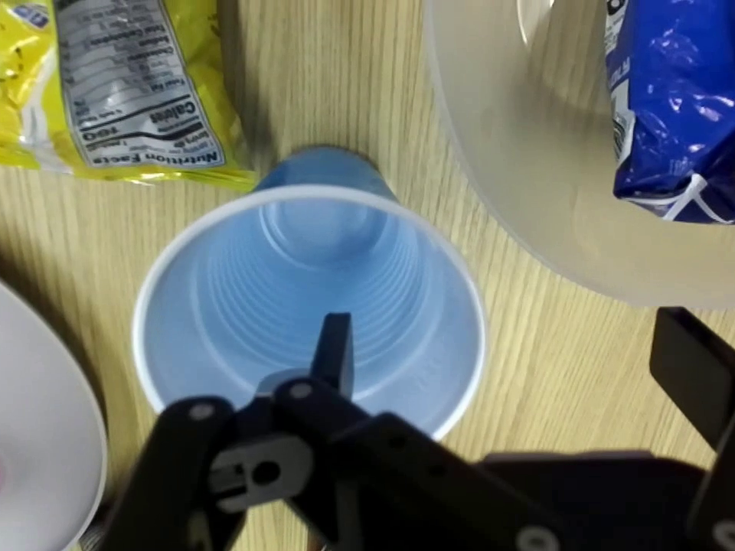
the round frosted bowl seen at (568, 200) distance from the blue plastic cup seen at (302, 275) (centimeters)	11.8
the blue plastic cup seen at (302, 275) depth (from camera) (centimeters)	25.1
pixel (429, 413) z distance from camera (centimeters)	17.2
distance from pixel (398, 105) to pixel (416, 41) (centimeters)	2.6
